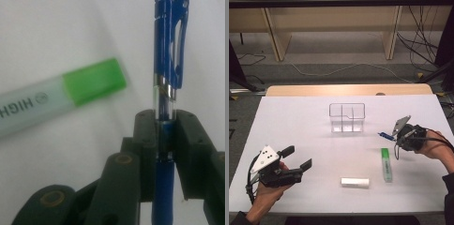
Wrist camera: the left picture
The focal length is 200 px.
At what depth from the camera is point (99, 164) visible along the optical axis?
0.509 feet

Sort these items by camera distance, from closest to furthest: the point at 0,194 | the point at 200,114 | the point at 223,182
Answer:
the point at 223,182 < the point at 0,194 < the point at 200,114

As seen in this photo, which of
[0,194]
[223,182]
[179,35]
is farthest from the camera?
[0,194]

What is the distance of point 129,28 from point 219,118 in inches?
4.35

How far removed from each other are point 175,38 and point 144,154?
1.85 inches

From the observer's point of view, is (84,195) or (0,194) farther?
(0,194)

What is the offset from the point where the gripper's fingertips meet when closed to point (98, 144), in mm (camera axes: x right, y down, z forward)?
(-37, 17, 47)

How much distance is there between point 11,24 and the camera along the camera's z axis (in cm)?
15.1

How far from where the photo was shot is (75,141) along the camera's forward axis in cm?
15.4

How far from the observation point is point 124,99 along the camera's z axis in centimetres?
16.0

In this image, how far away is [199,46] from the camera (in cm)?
17.3

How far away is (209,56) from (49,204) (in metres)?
0.175

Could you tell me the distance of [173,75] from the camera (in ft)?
0.266

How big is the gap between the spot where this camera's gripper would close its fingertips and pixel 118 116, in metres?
0.054

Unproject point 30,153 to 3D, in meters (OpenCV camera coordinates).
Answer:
(-0.055, 0.028, 0.149)

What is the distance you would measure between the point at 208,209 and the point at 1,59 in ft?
0.497

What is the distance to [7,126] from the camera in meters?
0.135

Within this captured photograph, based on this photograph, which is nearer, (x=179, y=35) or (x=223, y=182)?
(x=223, y=182)

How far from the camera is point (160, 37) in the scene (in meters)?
0.080

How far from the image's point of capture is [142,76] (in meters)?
0.164

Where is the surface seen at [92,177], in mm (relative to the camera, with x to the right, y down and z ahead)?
(-14, 48, 154)

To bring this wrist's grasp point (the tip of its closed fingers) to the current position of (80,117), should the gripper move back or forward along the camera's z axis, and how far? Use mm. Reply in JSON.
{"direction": "forward", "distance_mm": 46}

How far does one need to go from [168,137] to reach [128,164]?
29 millimetres

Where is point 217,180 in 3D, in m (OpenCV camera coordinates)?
(0.032, 0.021, 0.058)

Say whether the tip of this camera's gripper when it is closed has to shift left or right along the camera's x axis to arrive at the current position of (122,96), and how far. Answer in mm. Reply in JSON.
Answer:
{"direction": "left", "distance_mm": 19}

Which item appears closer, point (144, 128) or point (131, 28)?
point (144, 128)

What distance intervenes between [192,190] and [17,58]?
139 mm
